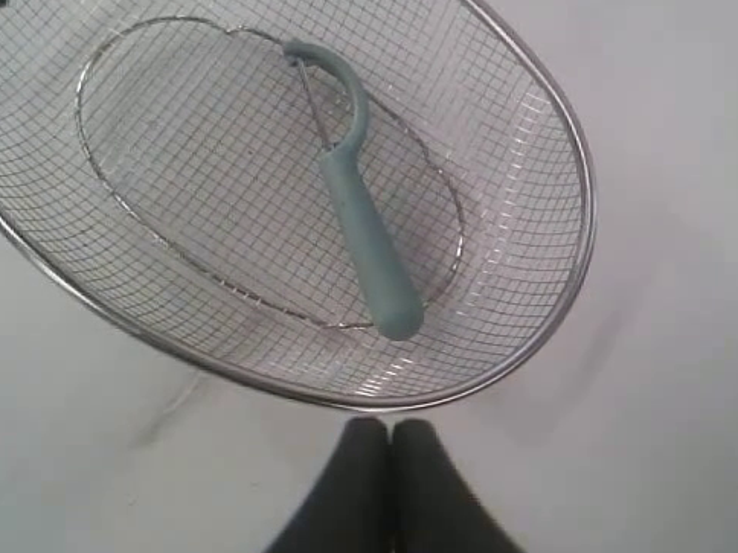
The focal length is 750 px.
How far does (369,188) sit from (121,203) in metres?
0.125

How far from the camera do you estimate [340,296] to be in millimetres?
372

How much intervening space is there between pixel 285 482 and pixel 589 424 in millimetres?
151

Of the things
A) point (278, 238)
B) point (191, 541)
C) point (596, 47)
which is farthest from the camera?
point (596, 47)

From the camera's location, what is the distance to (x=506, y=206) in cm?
38.0

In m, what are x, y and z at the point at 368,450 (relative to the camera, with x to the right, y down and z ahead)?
(0.000, 0.024, 0.104)

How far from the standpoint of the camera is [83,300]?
291 millimetres

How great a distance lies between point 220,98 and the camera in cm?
39.8

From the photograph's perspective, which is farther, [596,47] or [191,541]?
[596,47]

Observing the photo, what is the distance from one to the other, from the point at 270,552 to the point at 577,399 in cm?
31.6

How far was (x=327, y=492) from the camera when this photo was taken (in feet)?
0.307

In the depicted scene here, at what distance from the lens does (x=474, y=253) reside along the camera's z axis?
383 mm

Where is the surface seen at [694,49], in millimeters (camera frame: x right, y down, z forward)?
(187, -130, 432)

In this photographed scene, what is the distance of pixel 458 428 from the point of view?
366 millimetres

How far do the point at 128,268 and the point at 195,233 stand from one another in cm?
3.6

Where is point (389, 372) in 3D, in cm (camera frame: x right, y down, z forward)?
(0.9, 4.2, 32.5)

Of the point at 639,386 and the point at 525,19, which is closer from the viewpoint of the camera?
the point at 639,386

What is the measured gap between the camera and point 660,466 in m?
0.370

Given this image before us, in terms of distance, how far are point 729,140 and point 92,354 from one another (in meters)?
0.355

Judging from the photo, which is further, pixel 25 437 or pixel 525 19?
pixel 525 19

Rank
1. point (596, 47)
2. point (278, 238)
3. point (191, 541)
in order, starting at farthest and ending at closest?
point (596, 47) > point (278, 238) > point (191, 541)

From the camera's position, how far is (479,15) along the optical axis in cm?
35.6

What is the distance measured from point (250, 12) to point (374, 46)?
6.9cm
